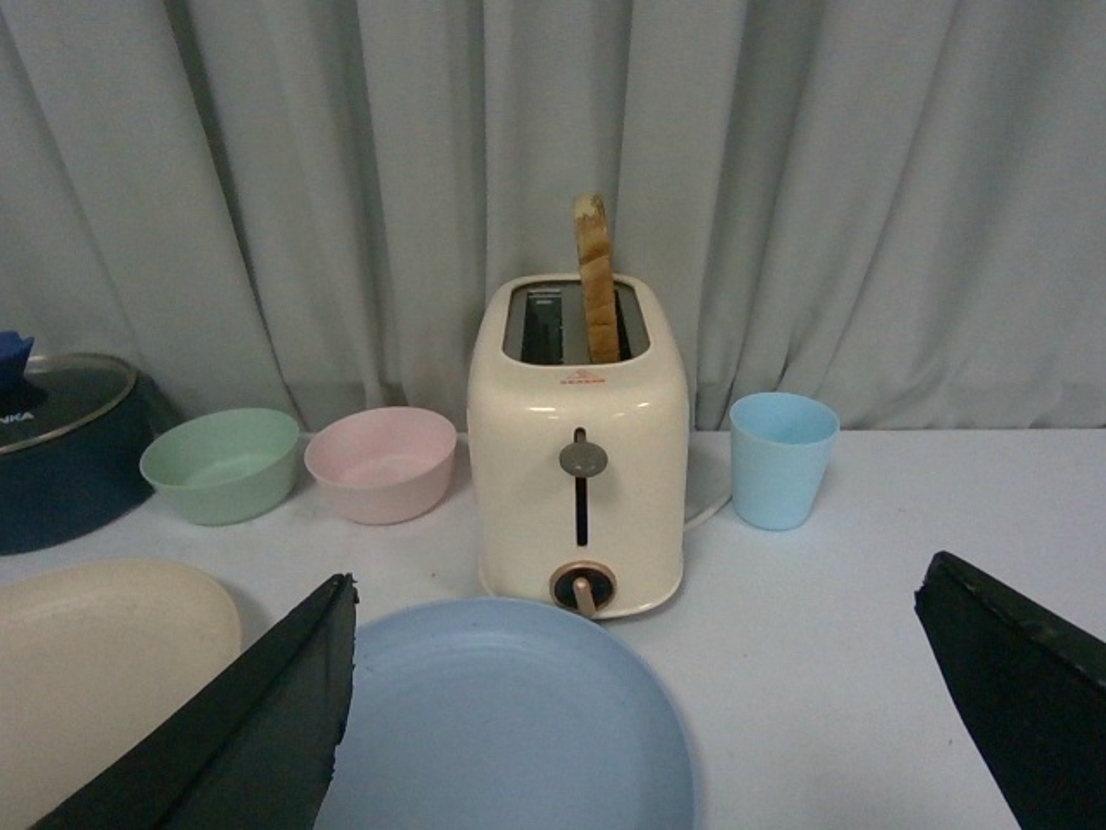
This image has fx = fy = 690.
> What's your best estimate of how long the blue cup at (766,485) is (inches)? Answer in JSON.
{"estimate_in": 4.0}
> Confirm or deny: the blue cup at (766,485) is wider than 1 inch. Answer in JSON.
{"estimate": true}
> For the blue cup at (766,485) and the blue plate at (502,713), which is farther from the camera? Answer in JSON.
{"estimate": "blue cup"}
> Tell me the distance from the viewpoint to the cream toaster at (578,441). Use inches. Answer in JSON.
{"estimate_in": 13.9}
